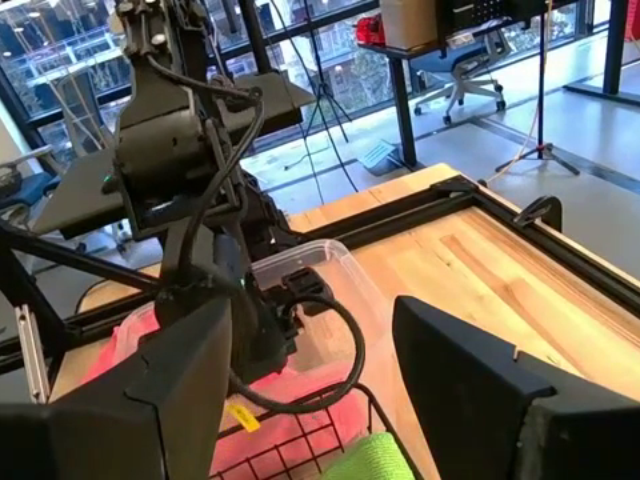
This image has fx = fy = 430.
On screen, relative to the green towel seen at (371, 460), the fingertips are higher.
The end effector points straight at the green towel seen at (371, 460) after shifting 1.9 in right and 6.8 in down.
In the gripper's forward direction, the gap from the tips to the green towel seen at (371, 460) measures 4.5 in.
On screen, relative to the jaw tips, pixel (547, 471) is lower.
